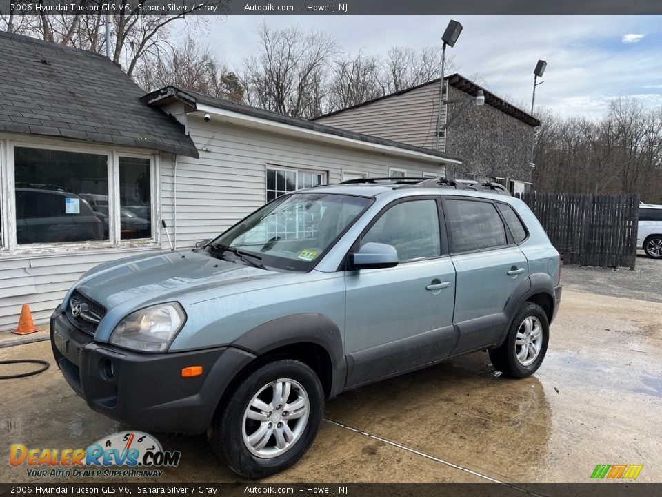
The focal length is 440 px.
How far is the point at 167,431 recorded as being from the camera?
231 centimetres

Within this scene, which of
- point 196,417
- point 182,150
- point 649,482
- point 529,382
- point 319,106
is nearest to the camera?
point 196,417

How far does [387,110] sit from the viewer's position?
16.1 meters

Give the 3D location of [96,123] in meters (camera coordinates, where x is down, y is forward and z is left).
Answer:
(-1.67, 5.86, 3.14)

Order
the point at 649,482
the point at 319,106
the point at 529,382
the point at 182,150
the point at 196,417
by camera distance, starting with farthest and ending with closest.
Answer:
the point at 319,106 → the point at 182,150 → the point at 529,382 → the point at 649,482 → the point at 196,417

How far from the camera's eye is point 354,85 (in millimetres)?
35594

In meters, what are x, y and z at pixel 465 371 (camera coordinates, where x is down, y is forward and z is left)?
(1.27, 4.53, -1.39)

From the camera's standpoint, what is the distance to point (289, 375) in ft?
8.57

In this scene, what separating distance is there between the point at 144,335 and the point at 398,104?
49.4 feet

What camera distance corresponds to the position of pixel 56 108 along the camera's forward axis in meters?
5.72

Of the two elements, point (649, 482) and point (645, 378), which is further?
point (645, 378)

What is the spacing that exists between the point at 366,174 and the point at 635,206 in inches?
305

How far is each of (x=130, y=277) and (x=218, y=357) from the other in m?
0.97

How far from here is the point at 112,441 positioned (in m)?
2.97

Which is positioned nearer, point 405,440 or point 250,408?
point 250,408

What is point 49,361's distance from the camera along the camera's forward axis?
4461mm

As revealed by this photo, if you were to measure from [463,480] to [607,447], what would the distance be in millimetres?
1227

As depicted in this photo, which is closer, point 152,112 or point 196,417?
point 196,417

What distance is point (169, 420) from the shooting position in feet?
7.43

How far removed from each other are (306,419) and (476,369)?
8.29ft

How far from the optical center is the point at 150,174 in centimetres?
671

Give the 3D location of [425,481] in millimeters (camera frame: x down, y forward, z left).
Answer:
(1411, 2654, -575)

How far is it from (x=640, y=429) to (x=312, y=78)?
111 ft
